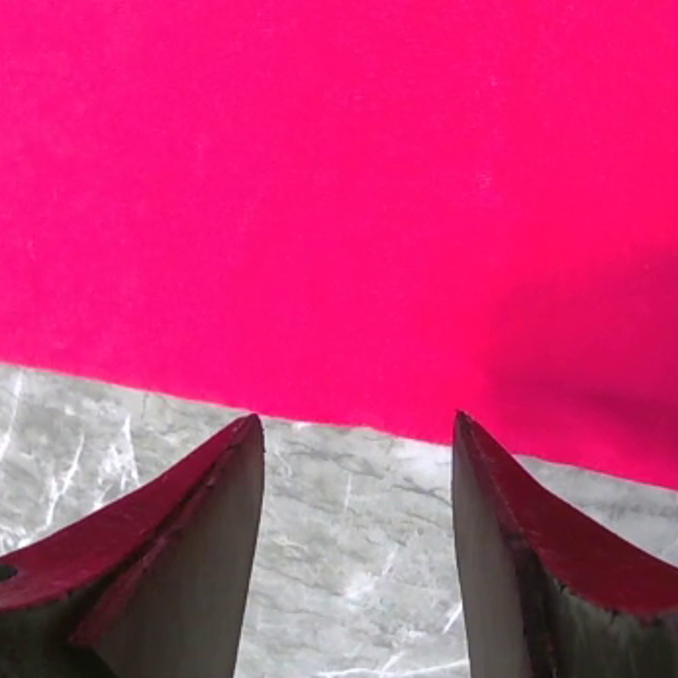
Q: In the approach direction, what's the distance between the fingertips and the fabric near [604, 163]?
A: 3.8 centimeters ahead.
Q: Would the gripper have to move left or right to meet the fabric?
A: I'm going with right.
